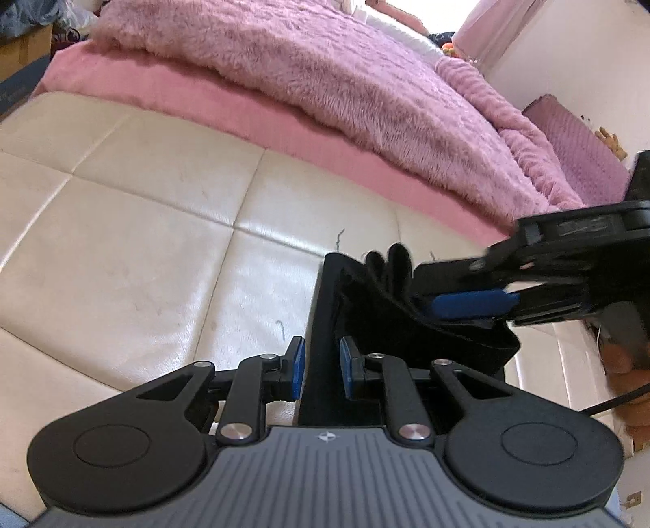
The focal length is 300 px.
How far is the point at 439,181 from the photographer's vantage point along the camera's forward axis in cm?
48.3

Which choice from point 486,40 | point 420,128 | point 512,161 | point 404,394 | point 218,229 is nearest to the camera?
point 404,394

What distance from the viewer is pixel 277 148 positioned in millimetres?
398

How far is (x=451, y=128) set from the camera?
464 mm

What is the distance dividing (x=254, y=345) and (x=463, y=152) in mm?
470

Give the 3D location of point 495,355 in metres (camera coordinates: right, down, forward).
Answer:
(0.112, 0.056, 0.172)

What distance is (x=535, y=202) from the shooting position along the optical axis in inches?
22.75

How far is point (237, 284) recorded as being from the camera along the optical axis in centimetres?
25.2

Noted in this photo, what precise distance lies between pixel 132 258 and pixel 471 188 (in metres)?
0.526

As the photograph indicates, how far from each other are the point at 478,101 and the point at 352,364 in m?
1.729

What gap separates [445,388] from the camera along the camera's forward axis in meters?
0.078

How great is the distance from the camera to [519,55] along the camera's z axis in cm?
154.4

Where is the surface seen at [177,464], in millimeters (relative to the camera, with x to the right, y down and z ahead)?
(-30, 39, 46)

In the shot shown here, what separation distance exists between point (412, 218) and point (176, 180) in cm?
32.4

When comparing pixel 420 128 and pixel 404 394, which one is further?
pixel 420 128

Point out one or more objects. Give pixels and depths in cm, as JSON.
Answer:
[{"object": "cream leather cushion", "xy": [163, 244], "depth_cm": 23.9}, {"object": "fluffy pink blanket", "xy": [325, 81], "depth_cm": 38.5}, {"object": "pants", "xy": [386, 321], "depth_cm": 16.9}]

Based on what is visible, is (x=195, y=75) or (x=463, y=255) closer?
(x=195, y=75)

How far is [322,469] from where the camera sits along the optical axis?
0.163 feet
